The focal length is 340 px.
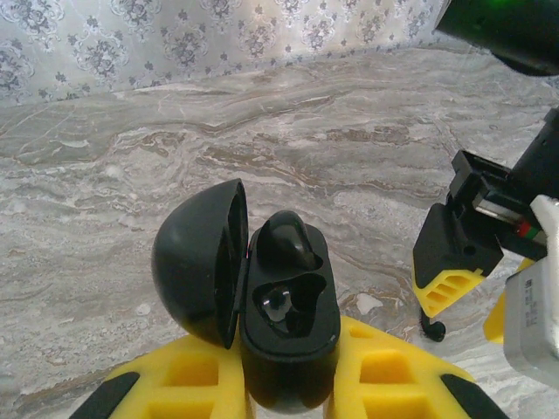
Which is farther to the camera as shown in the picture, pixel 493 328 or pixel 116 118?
pixel 116 118

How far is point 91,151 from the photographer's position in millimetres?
383

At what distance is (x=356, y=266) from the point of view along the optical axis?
0.310 m

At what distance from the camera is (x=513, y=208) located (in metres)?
0.160

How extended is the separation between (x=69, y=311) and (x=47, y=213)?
0.112 m

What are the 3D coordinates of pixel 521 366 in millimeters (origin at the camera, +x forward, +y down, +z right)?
(123, 57, 86)

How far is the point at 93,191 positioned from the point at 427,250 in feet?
1.029

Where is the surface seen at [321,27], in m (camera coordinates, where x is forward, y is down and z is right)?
(0.587, -0.315, 0.066)

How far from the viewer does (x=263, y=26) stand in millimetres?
538

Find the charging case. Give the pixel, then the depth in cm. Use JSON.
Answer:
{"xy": [296, 345], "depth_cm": 6.1}

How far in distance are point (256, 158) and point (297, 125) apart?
9.0 centimetres

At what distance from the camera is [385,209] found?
363 mm

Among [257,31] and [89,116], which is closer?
[89,116]

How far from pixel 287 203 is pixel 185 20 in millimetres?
324

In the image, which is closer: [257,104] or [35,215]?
[35,215]

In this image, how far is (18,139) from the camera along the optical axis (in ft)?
1.267

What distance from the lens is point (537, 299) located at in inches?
4.92

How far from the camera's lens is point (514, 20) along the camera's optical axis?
0.134 metres
